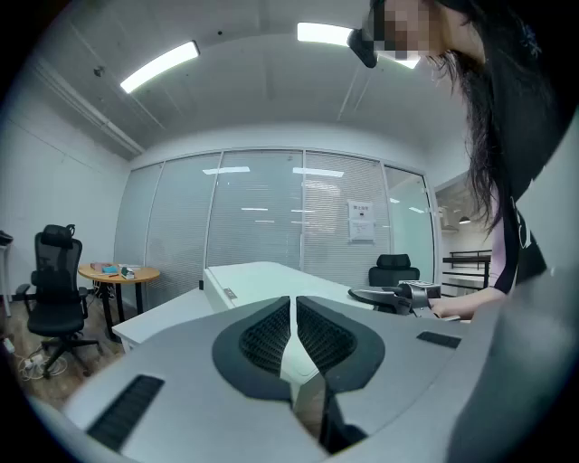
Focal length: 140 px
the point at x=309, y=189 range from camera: 146 cm
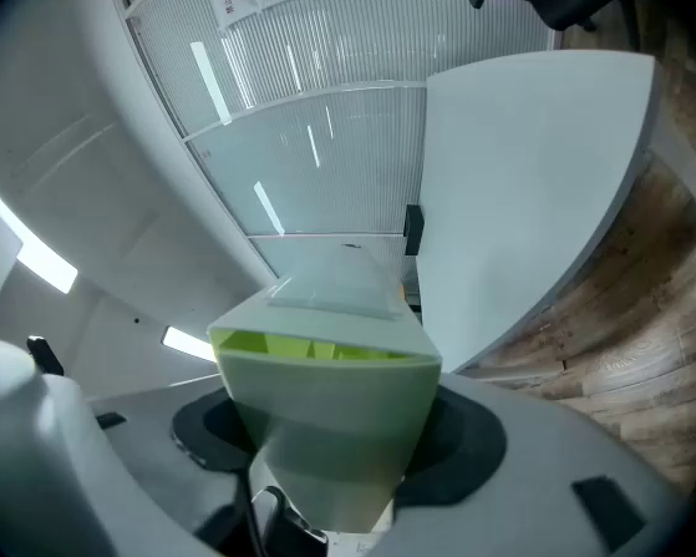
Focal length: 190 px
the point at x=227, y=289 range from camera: 277 cm
